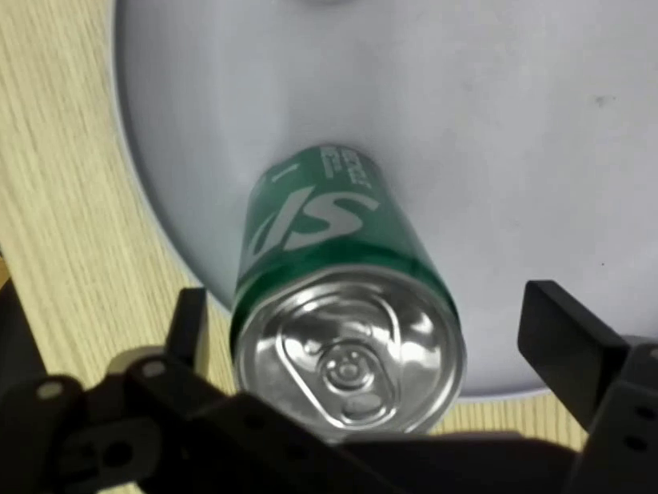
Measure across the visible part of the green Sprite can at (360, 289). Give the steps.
Real span ≈ 4.9 cm
Endpoints: (235, 304), (441, 281)
Span in the image = √((441 − 235)² + (304 − 281)²) = 207 px
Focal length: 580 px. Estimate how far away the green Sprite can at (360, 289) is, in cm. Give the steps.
Depth = focal length × real span / span in the image = 580 × 4.9 / 207 = 13.7 cm
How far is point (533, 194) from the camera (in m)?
0.226
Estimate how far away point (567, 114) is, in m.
0.214
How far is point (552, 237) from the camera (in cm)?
23.1
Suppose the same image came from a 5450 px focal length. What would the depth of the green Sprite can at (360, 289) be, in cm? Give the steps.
Depth = focal length × real span / span in the image = 5450 × 4.9 / 207 = 129.0 cm
